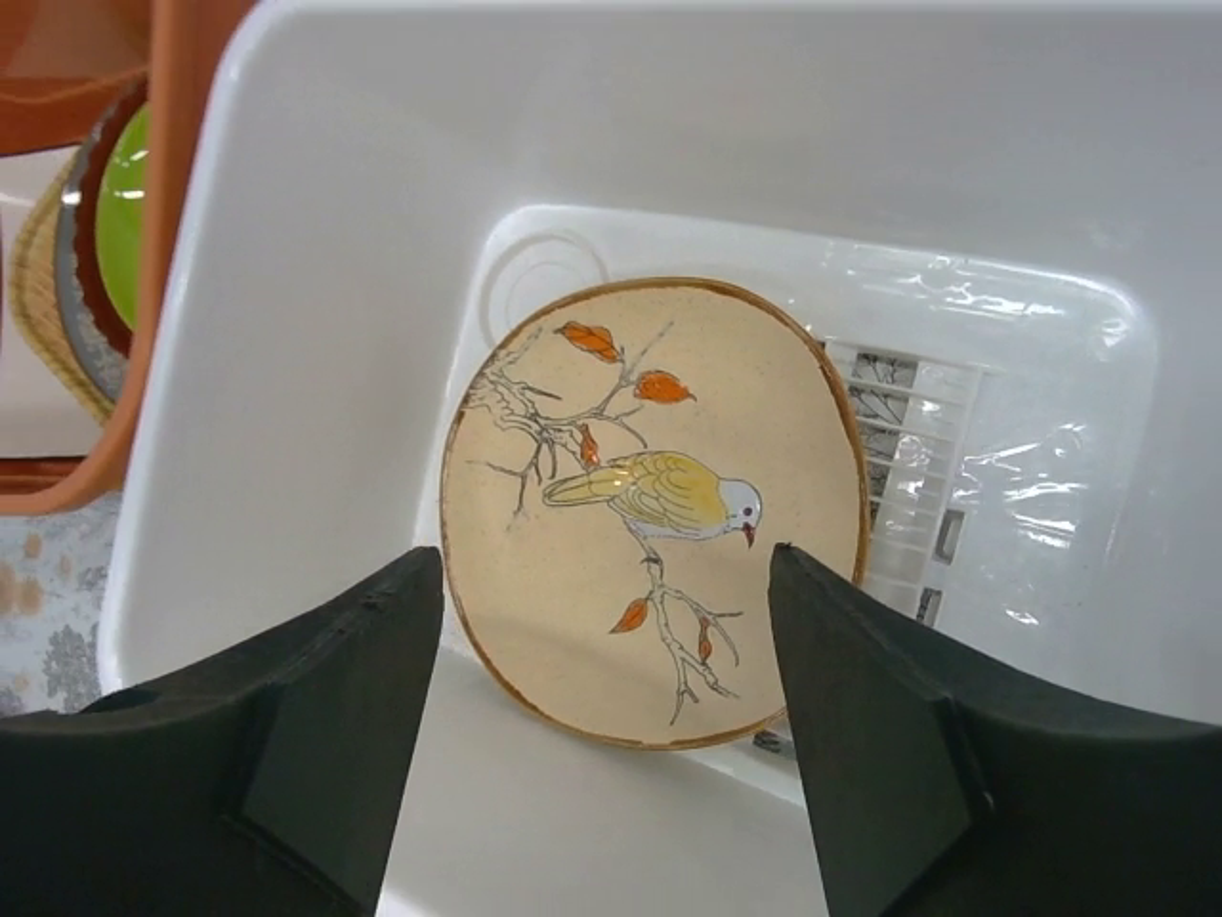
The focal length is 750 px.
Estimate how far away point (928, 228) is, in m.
0.29
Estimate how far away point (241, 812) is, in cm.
7.1
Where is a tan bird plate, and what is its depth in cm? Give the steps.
Location: (655, 430)
Opposite edges: (653, 279), (653, 747)
Apparent size = 747 − 279 = 468 px
Physical size ≈ 19.4 cm
Distance = focal length × physical size / apparent size = 750 × 19.4 / 468 = 31.1 cm
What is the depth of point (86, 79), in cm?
46.9
